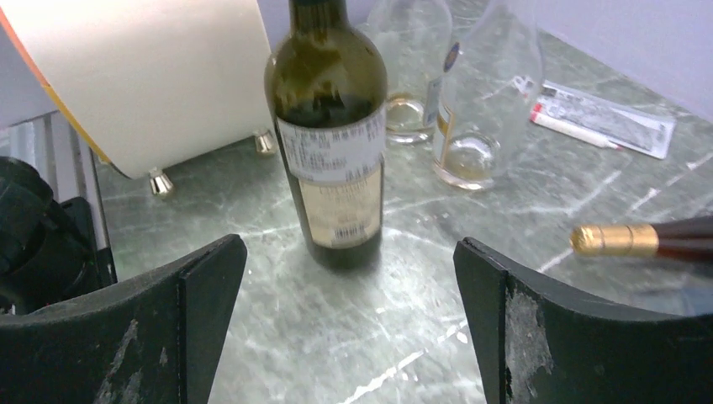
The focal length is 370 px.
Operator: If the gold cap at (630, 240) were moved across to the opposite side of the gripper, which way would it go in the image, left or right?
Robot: Left.
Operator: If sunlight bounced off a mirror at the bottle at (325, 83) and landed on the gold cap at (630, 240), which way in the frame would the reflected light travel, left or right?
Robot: Right.
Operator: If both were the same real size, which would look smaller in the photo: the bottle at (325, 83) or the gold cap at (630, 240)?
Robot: The gold cap.
